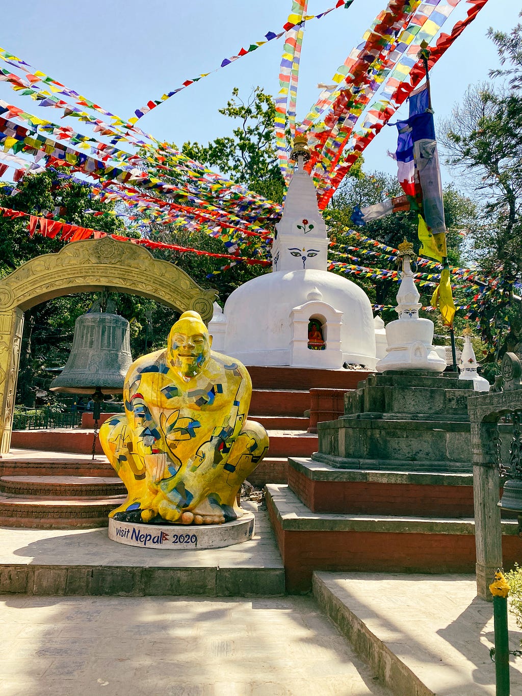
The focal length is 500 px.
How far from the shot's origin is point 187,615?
11.9ft

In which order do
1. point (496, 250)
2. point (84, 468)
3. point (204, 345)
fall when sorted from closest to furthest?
1. point (204, 345)
2. point (84, 468)
3. point (496, 250)

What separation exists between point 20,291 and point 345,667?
6.25 m

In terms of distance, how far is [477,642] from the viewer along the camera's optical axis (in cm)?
266

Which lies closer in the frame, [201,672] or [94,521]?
[201,672]

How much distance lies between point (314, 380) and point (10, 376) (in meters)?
7.31

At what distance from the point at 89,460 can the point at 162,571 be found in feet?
11.1

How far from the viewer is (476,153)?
19.1 m

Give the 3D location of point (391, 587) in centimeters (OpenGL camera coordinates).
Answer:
(99, -183, -380)

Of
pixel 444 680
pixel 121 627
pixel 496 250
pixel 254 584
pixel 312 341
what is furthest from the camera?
pixel 496 250

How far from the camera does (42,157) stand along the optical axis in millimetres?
10492

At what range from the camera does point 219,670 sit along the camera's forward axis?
2.76 metres

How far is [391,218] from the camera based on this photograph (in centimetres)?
3084

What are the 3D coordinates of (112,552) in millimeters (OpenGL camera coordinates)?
(-1314, -1819, -4422)

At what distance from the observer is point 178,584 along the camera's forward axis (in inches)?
158

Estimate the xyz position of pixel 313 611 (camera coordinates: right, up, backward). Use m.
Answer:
(0.40, -2.03, -3.83)

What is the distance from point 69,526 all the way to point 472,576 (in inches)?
160

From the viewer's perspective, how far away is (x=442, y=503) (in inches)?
184

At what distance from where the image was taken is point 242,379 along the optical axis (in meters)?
5.33

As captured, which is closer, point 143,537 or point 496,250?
point 143,537

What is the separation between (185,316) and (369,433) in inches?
90.8

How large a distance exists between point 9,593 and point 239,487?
2.27 meters

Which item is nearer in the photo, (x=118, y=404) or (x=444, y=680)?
(x=444, y=680)
